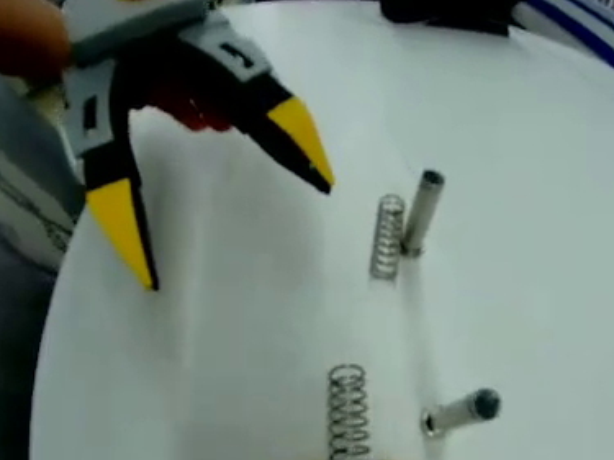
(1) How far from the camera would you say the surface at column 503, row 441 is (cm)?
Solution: 12.6 centimetres
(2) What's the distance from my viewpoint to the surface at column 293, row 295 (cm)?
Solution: 18.2 centimetres
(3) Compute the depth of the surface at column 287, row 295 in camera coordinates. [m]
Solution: 0.182 metres
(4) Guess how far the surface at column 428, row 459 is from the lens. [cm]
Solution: 12.5 centimetres
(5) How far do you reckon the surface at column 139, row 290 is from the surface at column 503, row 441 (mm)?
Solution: 219 millimetres
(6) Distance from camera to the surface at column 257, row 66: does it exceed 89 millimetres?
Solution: yes
